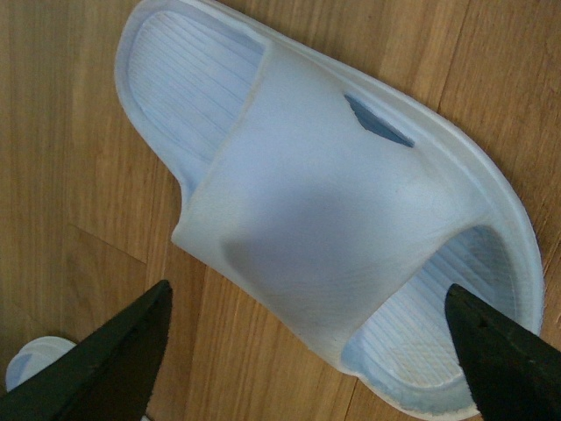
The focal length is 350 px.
How far is pixel x=372, y=108 from me, looking through this camera in inches? Answer in JSON.
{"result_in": 5.2}
Estimate the camera's range to pixel x=437, y=254. Report lengths in inches. Answer in JSON.
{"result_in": 5.3}
how far pixel x=39, y=123 from pixel x=95, y=92
Report lengths in inches. Answer in JSON.
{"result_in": 3.0}
how far away is pixel x=95, y=92 from the camera in this shot
Report lengths in inches. Answer in JSON.
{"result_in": 9.3}
From where this photo was taken, how far away is pixel x=39, y=123 in inches? Answer in JSON.
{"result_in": 10.8}
